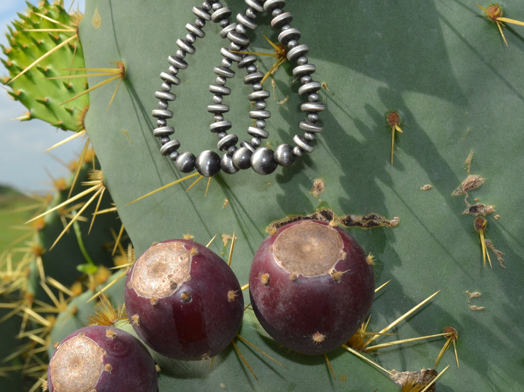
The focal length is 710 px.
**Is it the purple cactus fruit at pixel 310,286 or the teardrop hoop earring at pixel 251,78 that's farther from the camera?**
The teardrop hoop earring

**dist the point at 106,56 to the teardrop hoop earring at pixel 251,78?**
87 mm

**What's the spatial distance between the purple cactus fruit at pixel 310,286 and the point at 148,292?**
58 mm

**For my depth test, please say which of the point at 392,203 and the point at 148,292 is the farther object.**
The point at 392,203

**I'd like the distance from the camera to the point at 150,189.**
354 mm

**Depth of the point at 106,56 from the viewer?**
363 mm

